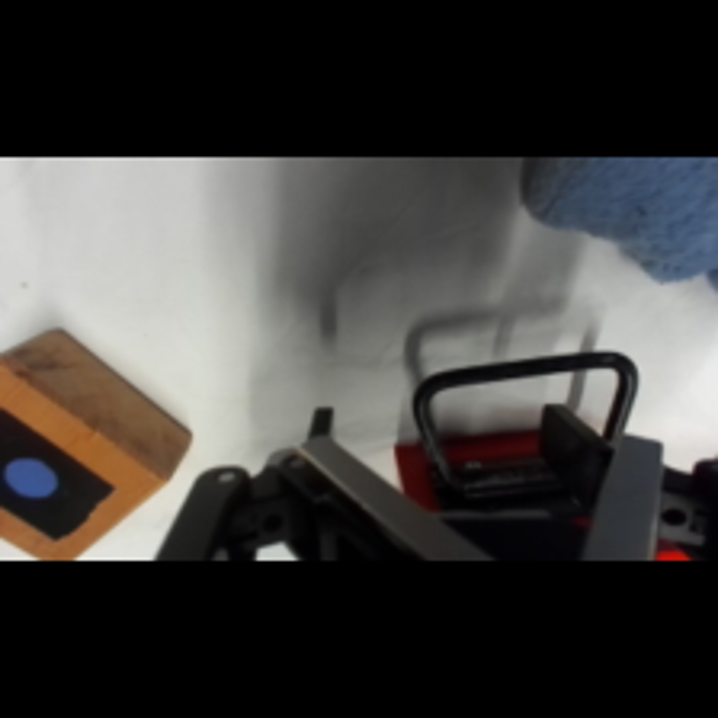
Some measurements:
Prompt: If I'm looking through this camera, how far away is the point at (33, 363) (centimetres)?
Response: 17.2

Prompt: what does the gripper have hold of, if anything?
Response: it's around the black loop handle, but i can't tell whether it's actually gripping it.

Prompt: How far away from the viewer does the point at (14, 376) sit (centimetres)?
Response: 16.3

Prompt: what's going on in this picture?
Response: a black gripper is over a white surface by a red object with a black loop handle, with a wooden block on the left and something blue and fuzzy at the top right.

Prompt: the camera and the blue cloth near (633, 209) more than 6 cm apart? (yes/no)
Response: yes

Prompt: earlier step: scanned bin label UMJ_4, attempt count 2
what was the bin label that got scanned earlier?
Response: the bin label was UMJ_4.

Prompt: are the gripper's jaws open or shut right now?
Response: open

